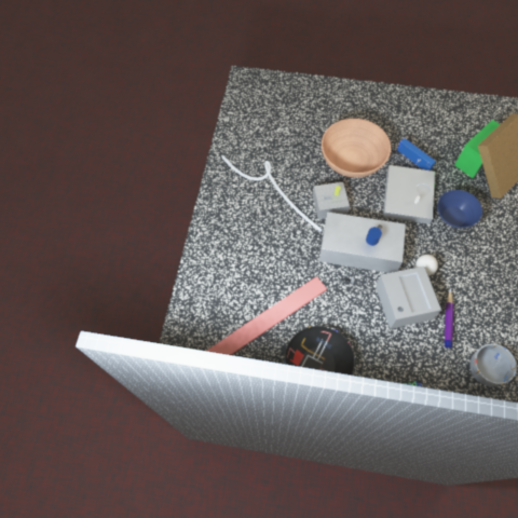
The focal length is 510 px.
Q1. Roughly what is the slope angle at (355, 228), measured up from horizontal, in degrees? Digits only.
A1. 0

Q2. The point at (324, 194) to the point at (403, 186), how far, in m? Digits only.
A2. 0.181

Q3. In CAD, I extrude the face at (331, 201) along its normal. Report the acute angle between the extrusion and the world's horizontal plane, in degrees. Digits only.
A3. 86

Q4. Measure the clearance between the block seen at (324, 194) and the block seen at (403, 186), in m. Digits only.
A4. 0.078

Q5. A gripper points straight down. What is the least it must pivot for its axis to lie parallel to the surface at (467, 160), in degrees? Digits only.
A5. 0

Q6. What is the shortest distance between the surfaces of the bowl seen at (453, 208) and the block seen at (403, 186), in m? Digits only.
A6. 0.011

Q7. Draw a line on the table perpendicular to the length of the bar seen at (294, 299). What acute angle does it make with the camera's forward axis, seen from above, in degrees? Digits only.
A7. 35

